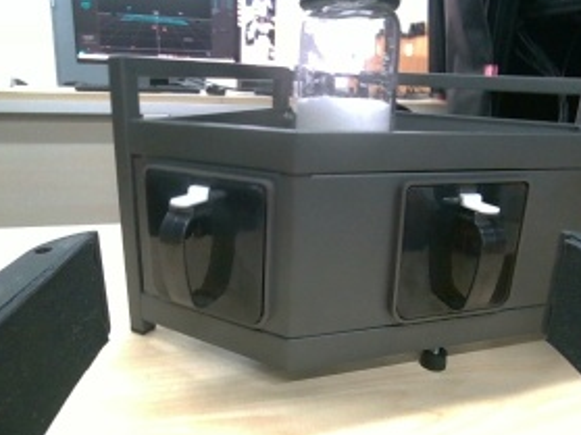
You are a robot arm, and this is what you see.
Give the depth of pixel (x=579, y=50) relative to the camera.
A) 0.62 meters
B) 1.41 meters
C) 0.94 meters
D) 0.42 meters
B)
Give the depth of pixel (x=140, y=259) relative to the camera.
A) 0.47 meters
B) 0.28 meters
B)
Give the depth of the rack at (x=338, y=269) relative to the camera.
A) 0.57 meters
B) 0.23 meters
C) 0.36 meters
B)
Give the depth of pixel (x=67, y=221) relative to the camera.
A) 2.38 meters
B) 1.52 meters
B)
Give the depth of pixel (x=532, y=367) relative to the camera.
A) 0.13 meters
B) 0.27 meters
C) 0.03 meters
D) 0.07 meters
B)
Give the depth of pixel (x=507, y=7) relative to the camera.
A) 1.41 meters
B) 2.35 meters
A)
